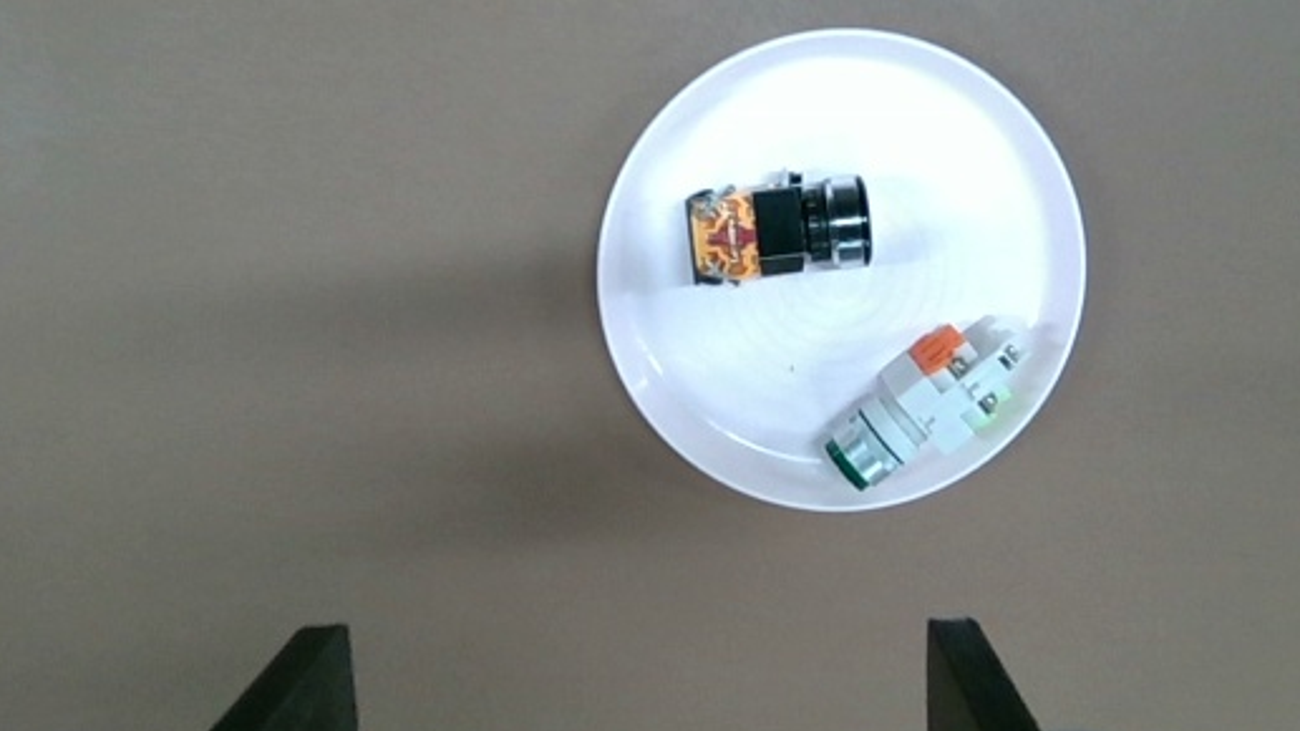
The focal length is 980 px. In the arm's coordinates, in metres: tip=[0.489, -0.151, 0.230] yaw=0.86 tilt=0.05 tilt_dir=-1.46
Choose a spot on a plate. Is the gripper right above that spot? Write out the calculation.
Plate: at (739, 374)
Spot straight below the gripper: (689, 348)
Gap right in the picture ~ 0.020 m
Gap up in the picture ~ -0.011 m
Picture right, in the arm's axes = (cos(yaw), sin(yaw)) = (cos(0.86), sin(0.86)) = (0.652, 0.758)
Picture up, in the arm's axes = (-sin(yaw), cos(yaw)) = (-0.758, 0.652)
Move = gap right * picture right + gap up * picture up = 0.020 * (0.652, 0.758) + (-0.011) * (-0.758, 0.652) = (0.021, 0.008) m
Target = tip + move = (0.489, -0.151) + (0.021, 0.008) = (0.510, -0.143) m
Length of the move = sqrt(0.021**2 + 0.008**2) = 0.022 m
Lined up (within 0.02 m)? 0.022 >= 0.02, so no
